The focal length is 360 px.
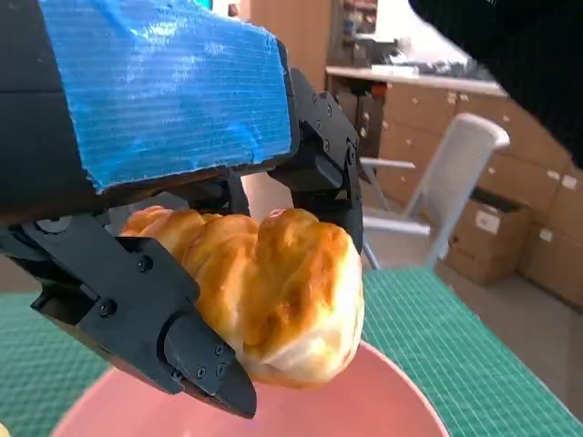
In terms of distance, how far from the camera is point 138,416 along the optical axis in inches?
8.37

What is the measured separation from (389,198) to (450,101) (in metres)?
0.782

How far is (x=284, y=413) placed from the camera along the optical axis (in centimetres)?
26.2

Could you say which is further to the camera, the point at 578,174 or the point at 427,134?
the point at 427,134

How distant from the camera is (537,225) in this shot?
1642 mm

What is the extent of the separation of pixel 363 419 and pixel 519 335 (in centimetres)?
148.8

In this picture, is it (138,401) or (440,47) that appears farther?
(440,47)

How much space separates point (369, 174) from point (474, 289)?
0.828 meters

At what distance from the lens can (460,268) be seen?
1783mm

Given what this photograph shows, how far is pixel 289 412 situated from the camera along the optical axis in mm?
262

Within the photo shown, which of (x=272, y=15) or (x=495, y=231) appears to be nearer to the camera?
(x=495, y=231)

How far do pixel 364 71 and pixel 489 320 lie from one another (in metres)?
2.160

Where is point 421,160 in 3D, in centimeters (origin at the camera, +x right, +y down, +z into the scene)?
(84.5, -38.8, 230.2)

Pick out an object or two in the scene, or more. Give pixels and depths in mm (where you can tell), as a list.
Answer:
- bread (274, 301)
- pink bowl (383, 411): 228 mm

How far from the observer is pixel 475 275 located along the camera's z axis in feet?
5.610

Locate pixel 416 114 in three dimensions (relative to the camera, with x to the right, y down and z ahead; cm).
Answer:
(81.8, -69.0, 230.6)

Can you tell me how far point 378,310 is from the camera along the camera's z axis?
0.410 meters

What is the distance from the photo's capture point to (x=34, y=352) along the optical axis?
335 millimetres
